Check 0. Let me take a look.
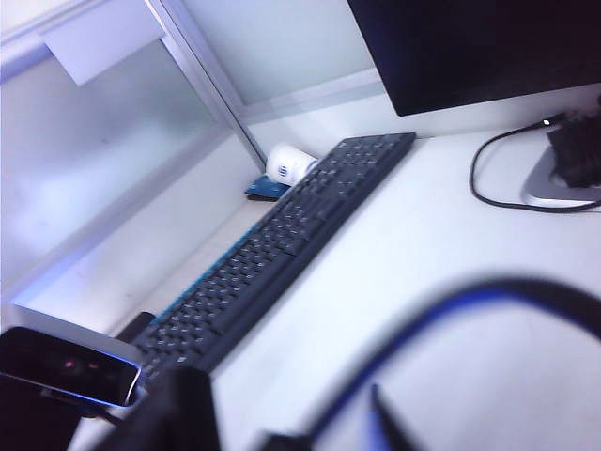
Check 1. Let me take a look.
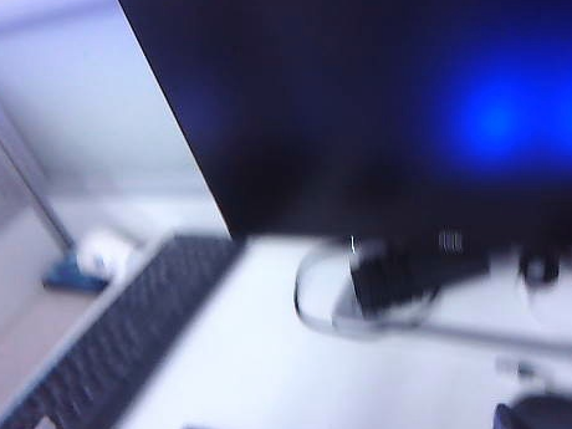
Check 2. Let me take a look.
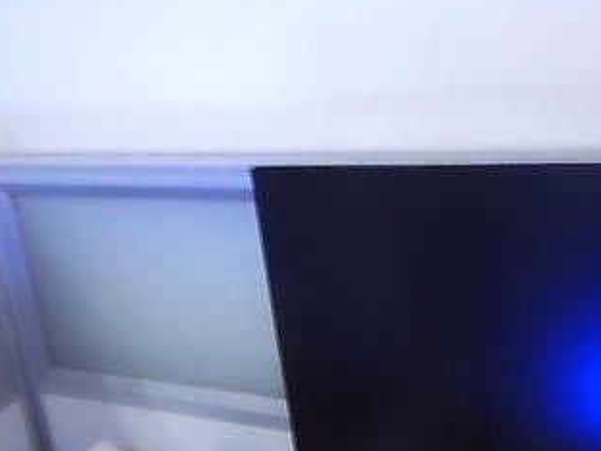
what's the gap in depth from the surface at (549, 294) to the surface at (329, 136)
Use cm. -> 20.4
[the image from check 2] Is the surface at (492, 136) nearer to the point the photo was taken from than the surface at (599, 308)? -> No.
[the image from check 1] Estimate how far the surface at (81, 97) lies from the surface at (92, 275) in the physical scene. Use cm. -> 28.5
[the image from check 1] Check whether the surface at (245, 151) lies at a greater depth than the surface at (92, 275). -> No.
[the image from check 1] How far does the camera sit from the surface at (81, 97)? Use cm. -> 83.0
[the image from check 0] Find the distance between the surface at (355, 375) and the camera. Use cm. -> 34.0
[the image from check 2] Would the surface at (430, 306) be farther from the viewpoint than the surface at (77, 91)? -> No.
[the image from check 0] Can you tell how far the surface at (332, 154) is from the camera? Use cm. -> 68.1
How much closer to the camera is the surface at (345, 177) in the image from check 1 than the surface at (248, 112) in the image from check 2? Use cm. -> 34.5
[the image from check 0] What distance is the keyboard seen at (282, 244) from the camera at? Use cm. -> 52.8
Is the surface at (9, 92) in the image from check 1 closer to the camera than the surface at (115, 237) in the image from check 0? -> No.
